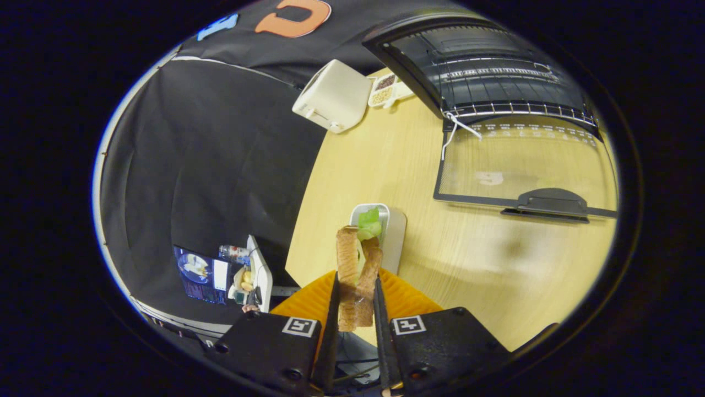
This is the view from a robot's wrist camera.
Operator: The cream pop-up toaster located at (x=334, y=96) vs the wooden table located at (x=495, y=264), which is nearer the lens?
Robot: wooden table
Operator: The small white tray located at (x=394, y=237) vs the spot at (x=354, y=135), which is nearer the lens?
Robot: small white tray located at (x=394, y=237)
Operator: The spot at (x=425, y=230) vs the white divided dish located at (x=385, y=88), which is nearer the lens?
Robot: spot at (x=425, y=230)
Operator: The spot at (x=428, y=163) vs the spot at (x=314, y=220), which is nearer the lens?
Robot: spot at (x=428, y=163)
